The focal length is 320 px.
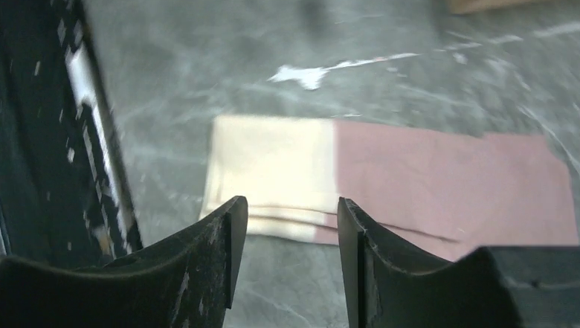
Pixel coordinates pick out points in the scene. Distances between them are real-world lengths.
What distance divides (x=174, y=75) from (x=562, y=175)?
318 millimetres

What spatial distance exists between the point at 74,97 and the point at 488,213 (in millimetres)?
296

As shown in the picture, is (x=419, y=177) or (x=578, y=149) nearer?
(x=419, y=177)

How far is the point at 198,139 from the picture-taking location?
21.1 centimetres

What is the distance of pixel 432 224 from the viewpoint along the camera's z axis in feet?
0.74

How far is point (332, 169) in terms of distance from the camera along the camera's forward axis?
219mm

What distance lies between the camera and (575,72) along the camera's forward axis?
0.882ft

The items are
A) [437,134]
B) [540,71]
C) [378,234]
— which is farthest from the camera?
[540,71]

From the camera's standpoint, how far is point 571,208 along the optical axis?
0.26 meters

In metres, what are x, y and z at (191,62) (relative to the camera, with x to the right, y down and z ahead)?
(-0.064, -0.066, 0.213)

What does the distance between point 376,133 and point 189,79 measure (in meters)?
0.13

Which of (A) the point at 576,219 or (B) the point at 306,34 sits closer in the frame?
(B) the point at 306,34

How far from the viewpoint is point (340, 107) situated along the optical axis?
22.9cm

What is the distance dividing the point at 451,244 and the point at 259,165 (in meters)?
0.15

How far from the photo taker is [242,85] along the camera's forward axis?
0.715 feet

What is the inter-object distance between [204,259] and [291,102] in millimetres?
152

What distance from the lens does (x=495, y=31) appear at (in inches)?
10.06

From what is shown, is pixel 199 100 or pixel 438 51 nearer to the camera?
pixel 199 100

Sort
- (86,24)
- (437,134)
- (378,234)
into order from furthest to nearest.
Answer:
(437,134)
(86,24)
(378,234)

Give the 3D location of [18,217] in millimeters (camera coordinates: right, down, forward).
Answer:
(-156, 31, 190)

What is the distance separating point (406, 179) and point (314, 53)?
11.0cm

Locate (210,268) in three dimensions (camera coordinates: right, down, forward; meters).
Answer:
(-0.023, 0.030, 0.093)

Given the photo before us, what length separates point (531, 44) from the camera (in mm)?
261
